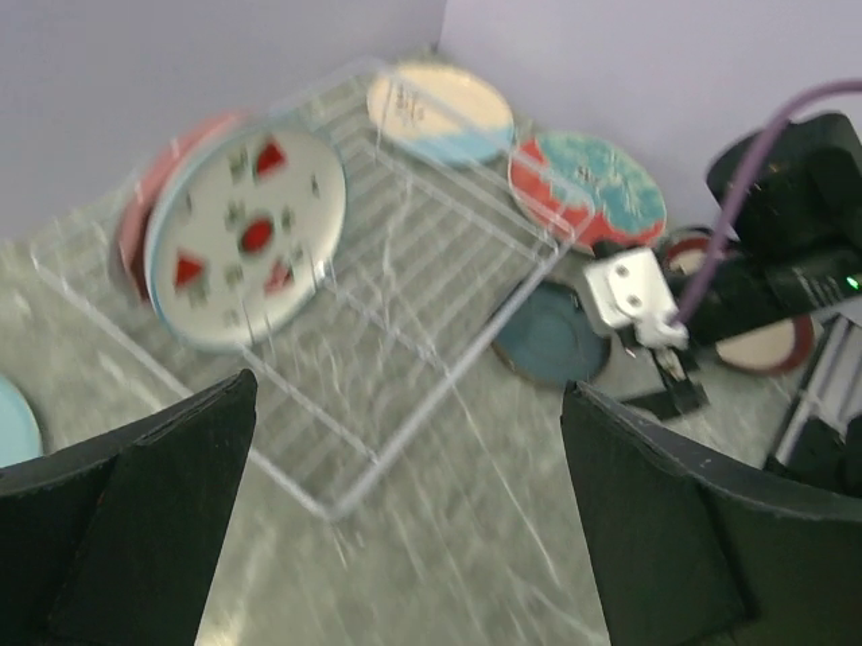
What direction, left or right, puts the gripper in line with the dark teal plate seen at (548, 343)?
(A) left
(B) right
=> B
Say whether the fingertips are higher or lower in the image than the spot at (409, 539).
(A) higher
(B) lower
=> A
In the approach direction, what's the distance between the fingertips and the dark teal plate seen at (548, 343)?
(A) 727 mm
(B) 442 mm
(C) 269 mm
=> C
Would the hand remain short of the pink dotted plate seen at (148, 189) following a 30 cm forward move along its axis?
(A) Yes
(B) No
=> B
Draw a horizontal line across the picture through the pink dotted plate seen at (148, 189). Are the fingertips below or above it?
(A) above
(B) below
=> B
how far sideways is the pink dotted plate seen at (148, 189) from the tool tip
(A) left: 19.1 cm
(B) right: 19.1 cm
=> A
